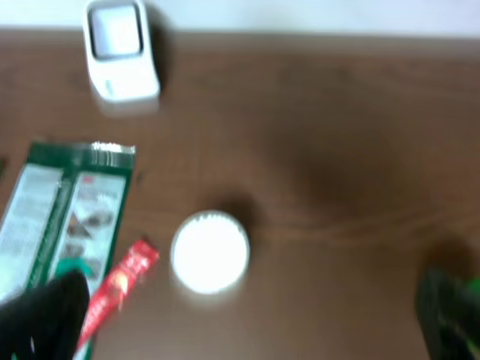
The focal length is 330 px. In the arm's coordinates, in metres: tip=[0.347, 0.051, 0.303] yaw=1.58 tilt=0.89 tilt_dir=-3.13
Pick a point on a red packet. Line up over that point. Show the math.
Red packet: pixel (138, 260)
Spot straight below the gripper: (250, 330)
Gap right in the picture ~ -0.137 m
Gap up in the picture ~ 0.076 m
Picture right, in the arm's axes = (cos(yaw), sin(yaw)) = (cos(1.58), sin(1.58)) = (-0.009, 1.000)
Picture up, in the arm's axes = (-sin(yaw), cos(yaw)) = (-1.000, -0.009)
Move = gap right * picture right + gap up * picture up = -0.137 * (-0.009, 1.000) + 0.076 * (-1.000, -0.009) = (-0.075, -0.138) m
Goal = tip + move = (0.347, 0.051) + (-0.075, -0.138) = (0.272, -0.087) m
Distance to move = sqrt((-0.075)**2 + (-0.138)**2) = 0.157 m
Lined up to begin with (within 0.02 m)? 0.157 >= 0.02, so no
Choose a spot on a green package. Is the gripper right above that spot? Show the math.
Green package: pixel (56, 235)
Spot straight below the gripper: (250, 330)
Gap right in the picture ~ -0.239 m
Gap up in the picture ~ 0.102 m
Picture right, in the arm's axes = (cos(yaw), sin(yaw)) = (cos(1.58), sin(1.58)) = (-0.009, 1.000)
Picture up, in the arm's axes = (-sin(yaw), cos(yaw)) = (-1.000, -0.009)
Move = gap right * picture right + gap up * picture up = -0.239 * (-0.009, 1.000) + 0.102 * (-1.000, -0.009) = (-0.100, -0.240) m
Goal = tip + move = (0.347, 0.051) + (-0.100, -0.240) = (0.247, -0.189) m
Distance to move = sqrt((-0.100)**2 + (-0.240)**2) = 0.260 m
Lined up (within 0.02 m)? 0.260 >= 0.02, so no
